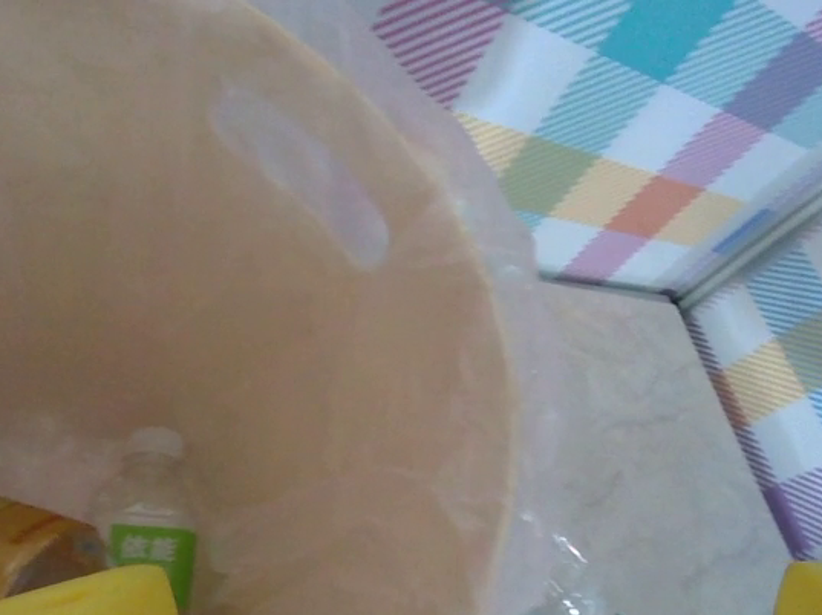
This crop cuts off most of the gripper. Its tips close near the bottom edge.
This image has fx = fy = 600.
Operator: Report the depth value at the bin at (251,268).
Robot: 26.0 centimeters
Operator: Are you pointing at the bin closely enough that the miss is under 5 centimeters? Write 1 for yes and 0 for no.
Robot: 0
